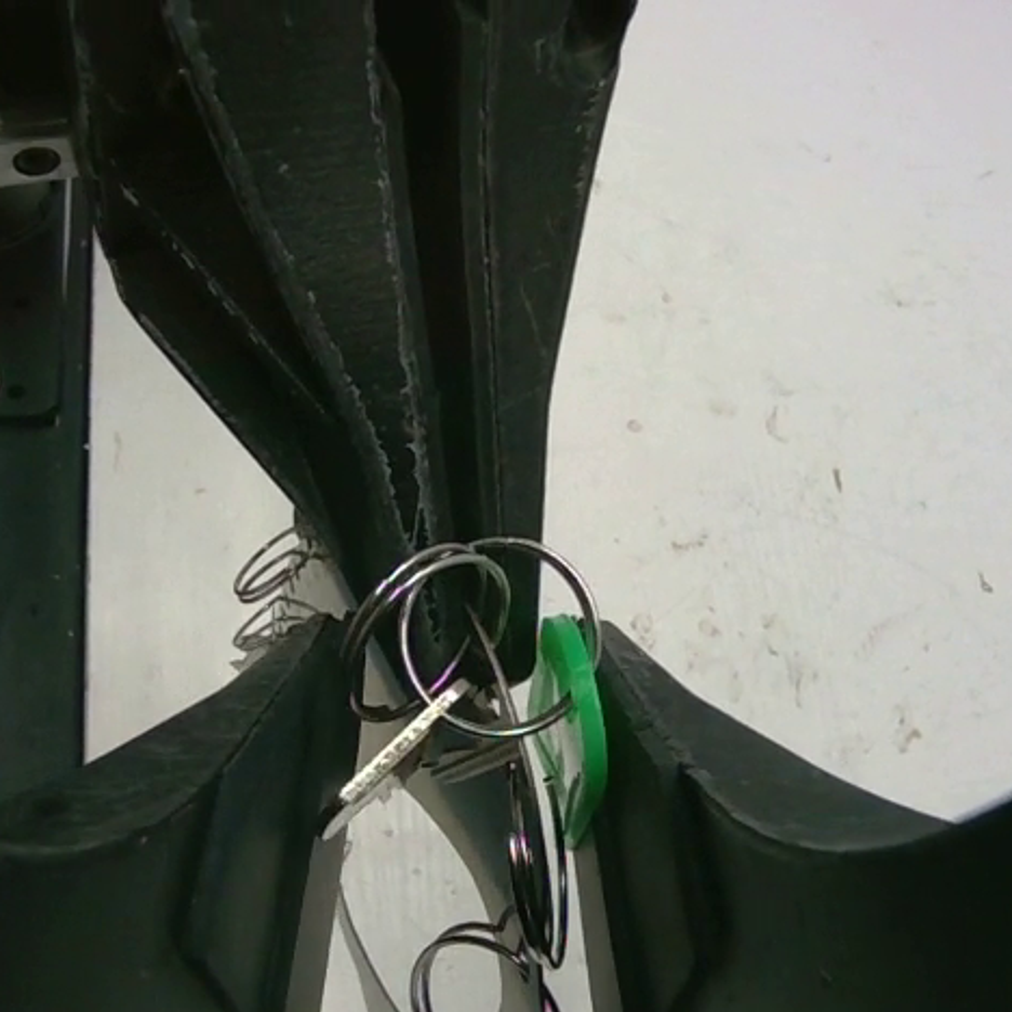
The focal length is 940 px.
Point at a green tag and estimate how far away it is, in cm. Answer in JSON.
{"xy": [574, 747], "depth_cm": 10.8}
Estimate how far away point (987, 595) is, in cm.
46.6
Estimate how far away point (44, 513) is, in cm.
35.4
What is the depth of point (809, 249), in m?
0.509
